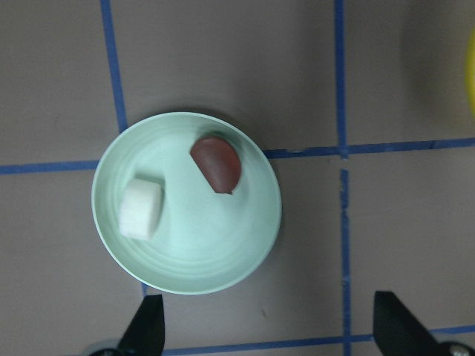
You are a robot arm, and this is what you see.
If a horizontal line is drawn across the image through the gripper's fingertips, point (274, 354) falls below it.
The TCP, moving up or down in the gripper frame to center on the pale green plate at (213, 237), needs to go 0.037 meters down.
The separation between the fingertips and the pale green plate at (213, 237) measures 0.241 meters.
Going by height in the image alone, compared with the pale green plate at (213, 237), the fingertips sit lower.
